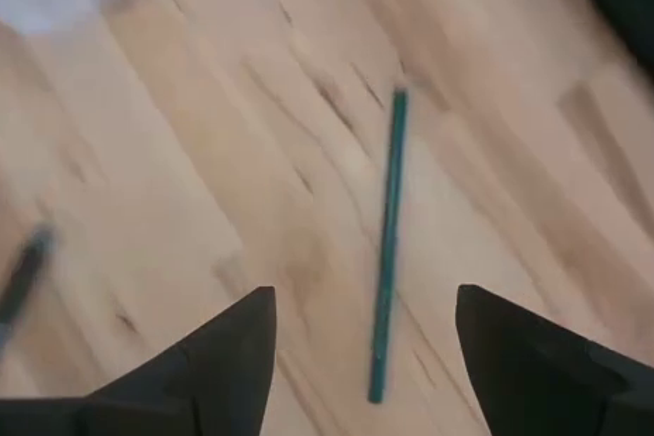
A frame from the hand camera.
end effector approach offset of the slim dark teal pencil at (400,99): 15.2 centimeters.
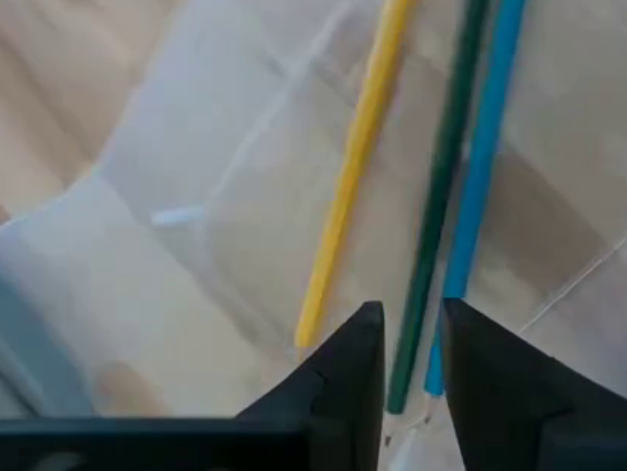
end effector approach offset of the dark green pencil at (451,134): 6.4 centimeters.
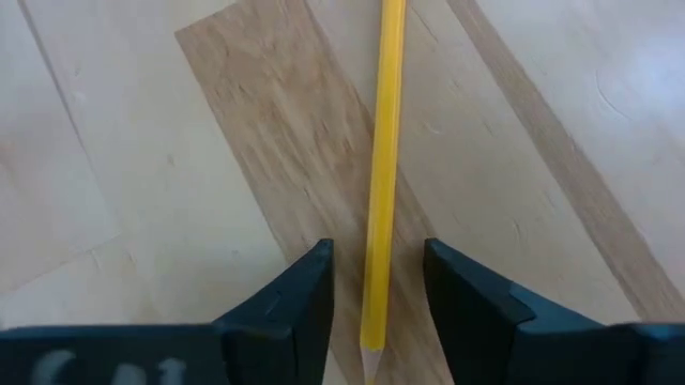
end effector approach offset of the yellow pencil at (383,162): 1.2 centimeters.
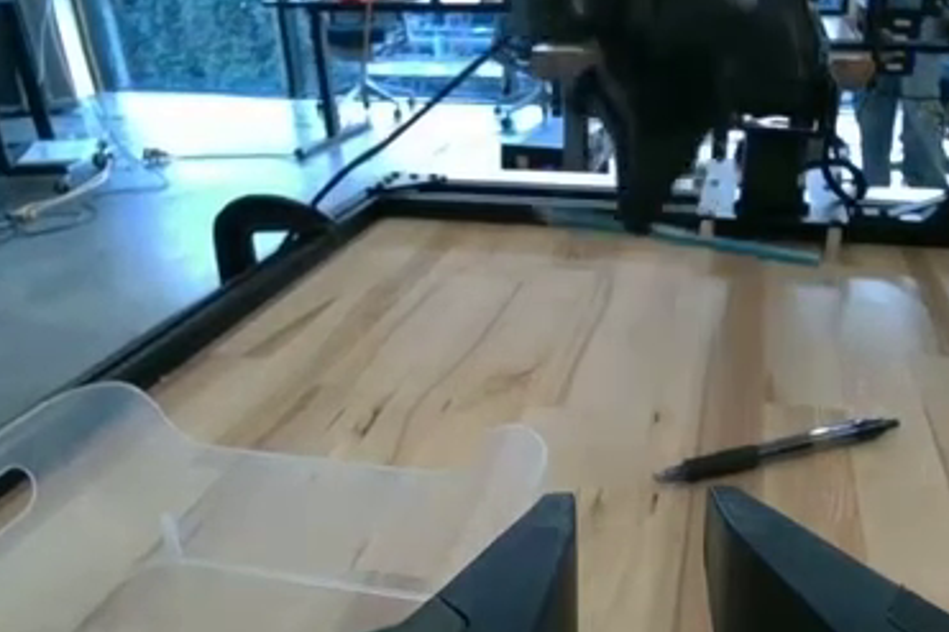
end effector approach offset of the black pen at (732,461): 27.7 centimeters.
